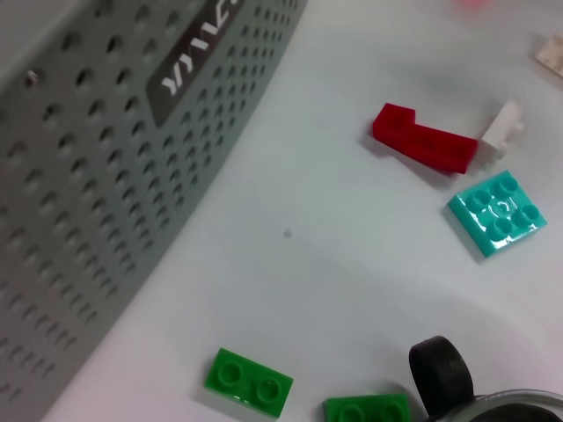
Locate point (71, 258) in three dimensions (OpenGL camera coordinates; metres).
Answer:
(-0.055, -0.012, -0.145)

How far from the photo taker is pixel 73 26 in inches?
3.85

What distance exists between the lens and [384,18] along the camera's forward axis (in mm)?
306

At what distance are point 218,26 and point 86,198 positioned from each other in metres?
0.066

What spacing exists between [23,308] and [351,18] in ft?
0.787

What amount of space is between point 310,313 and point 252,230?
0.150ft

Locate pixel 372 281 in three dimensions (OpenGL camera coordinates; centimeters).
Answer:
(4.3, -3.0, -23.8)

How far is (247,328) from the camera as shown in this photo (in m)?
0.225

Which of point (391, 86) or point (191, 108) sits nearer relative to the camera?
point (191, 108)

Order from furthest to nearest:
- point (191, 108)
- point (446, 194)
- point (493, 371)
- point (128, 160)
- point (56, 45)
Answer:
point (446, 194) > point (493, 371) > point (191, 108) > point (128, 160) > point (56, 45)

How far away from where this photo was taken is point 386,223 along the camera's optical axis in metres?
0.251

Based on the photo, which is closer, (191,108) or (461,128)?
(191,108)

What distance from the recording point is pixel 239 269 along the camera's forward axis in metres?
0.236

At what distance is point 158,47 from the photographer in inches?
5.17

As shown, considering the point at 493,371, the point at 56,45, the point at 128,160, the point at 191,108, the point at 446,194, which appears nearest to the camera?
the point at 56,45

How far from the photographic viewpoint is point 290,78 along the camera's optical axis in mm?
283

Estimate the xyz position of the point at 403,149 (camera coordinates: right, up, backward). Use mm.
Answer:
(63, 32, -266)

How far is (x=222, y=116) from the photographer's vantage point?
0.664 feet

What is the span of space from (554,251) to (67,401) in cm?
22.1

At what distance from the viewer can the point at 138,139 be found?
5.71 inches

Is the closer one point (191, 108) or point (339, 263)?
point (191, 108)

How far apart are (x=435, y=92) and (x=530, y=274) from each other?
0.346 feet

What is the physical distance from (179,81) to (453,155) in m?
0.154
